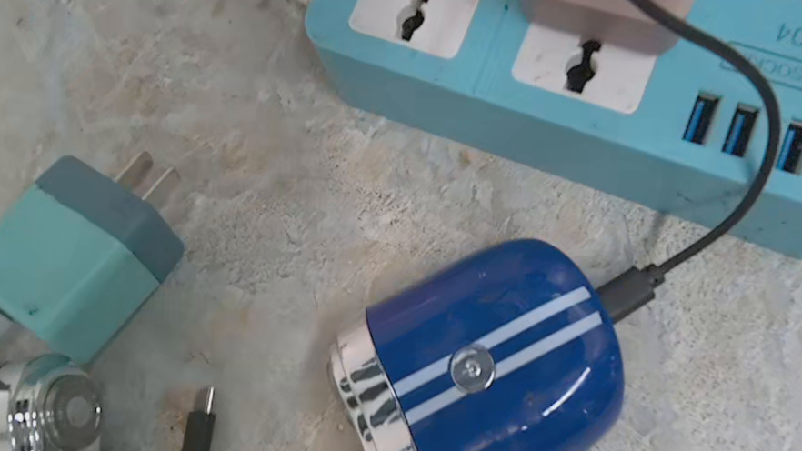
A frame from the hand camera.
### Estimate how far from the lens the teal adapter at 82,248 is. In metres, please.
~0.175m

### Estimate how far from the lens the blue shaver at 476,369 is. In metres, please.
~0.145m

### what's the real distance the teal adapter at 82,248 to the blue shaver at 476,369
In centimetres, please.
~11.9cm

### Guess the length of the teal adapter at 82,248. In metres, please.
~0.062m

